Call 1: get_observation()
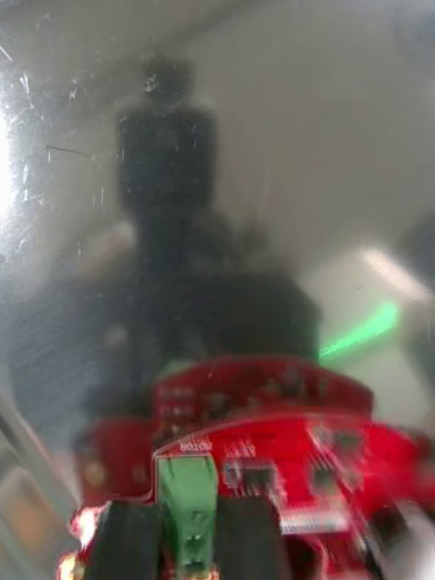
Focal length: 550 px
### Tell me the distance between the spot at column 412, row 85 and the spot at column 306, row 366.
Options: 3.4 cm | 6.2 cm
6.2 cm

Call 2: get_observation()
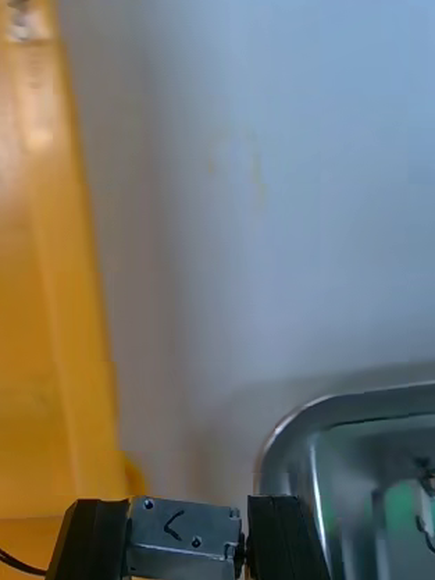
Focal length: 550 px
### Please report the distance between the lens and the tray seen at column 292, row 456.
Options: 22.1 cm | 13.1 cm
22.1 cm

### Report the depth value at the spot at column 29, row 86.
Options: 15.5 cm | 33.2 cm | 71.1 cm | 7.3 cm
15.5 cm

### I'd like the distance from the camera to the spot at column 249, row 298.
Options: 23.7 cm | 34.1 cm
23.7 cm

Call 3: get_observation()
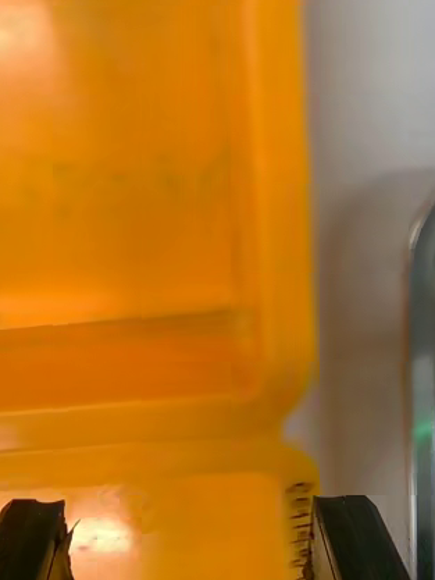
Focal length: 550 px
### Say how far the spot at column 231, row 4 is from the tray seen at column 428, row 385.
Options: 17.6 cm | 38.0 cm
17.6 cm

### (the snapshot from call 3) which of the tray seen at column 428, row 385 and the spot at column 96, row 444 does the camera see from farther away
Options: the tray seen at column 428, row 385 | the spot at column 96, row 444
the tray seen at column 428, row 385

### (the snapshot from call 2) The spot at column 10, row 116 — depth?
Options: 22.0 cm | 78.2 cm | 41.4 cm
22.0 cm

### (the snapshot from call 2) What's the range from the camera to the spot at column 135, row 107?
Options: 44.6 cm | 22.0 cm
22.0 cm

